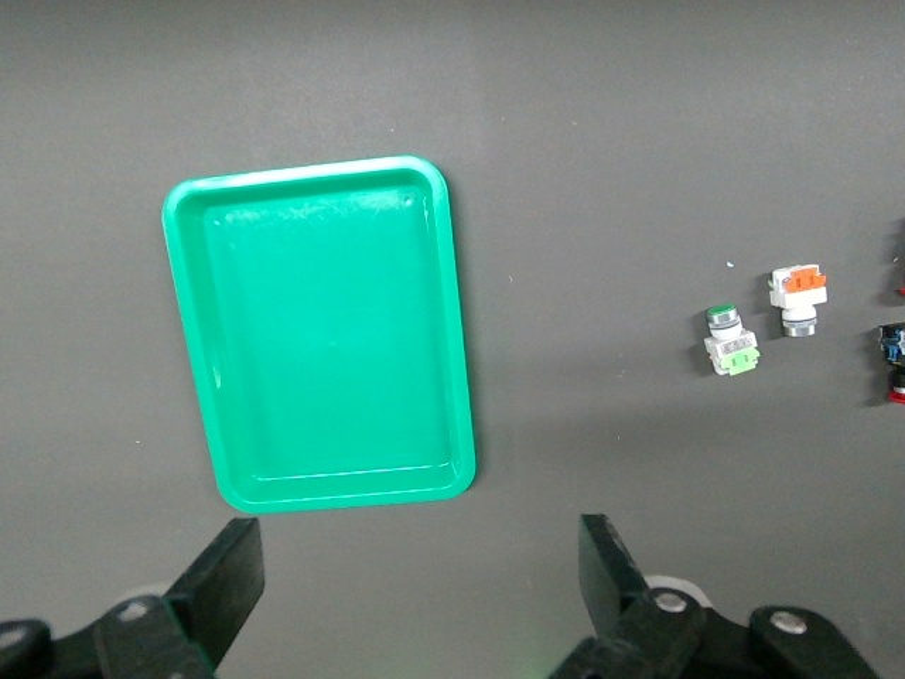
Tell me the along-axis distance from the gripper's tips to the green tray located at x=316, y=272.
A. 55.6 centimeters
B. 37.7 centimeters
B.
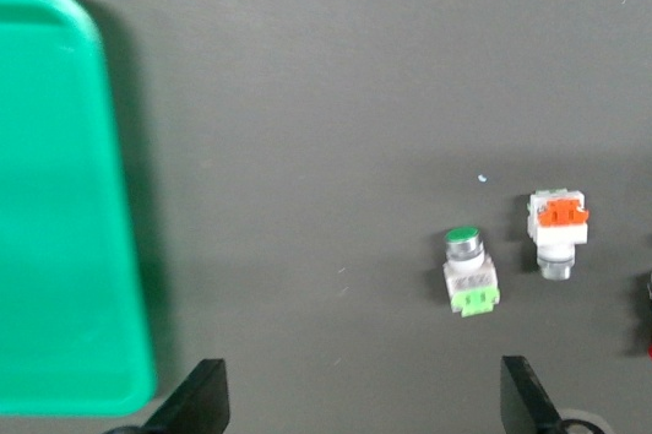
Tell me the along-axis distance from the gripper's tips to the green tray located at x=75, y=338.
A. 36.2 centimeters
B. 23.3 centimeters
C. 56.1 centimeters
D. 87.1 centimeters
B.
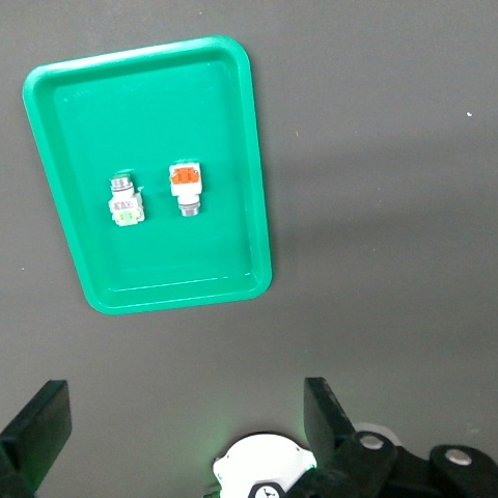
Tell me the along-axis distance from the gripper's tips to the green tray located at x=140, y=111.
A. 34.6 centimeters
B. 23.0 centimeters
A.
